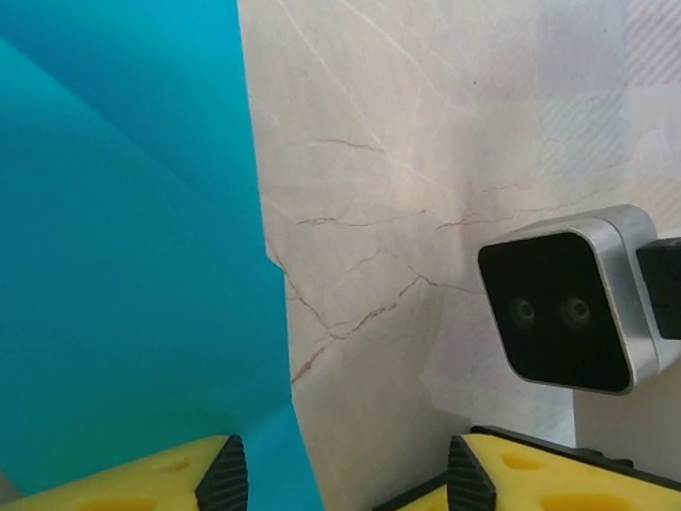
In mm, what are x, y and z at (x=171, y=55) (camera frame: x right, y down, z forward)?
(-26, -31, 83)

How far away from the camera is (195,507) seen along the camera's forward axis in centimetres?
6.7

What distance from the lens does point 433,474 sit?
0.159 meters

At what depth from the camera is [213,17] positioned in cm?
9.0

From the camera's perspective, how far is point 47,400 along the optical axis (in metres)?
0.071

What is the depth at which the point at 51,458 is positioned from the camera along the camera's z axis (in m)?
0.073

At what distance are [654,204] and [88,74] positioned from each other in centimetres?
35.9

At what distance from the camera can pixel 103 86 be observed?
0.074 metres

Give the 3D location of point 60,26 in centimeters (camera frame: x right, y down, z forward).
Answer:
(-3.7, -3.0, 7.0)

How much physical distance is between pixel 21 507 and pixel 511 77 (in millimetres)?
174

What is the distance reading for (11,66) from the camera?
0.217ft

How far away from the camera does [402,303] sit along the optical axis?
0.459ft

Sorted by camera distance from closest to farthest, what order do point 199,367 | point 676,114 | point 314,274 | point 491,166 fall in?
point 199,367 < point 314,274 < point 491,166 < point 676,114

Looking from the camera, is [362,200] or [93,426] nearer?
[93,426]

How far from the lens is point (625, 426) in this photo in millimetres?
144

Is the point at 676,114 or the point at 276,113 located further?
the point at 676,114

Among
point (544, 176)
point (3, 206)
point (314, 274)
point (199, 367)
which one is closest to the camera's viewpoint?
point (3, 206)

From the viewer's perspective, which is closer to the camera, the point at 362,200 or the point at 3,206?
the point at 3,206

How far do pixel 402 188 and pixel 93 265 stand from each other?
0.082 metres

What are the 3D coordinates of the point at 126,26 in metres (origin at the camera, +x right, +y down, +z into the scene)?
(-0.031, -0.033, 0.077)

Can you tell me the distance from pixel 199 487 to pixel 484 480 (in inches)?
1.51

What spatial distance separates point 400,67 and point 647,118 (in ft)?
0.822
